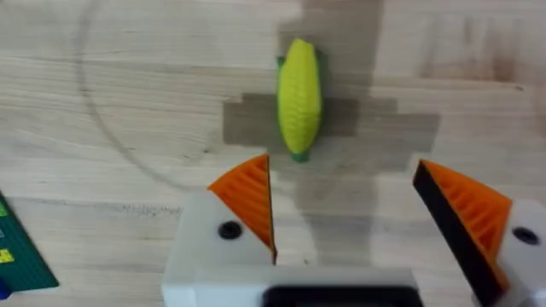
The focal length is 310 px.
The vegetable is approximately 3.4 centimeters in width.
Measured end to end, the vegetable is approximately 9.5 centimeters.
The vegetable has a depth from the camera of 22.9 centimeters.
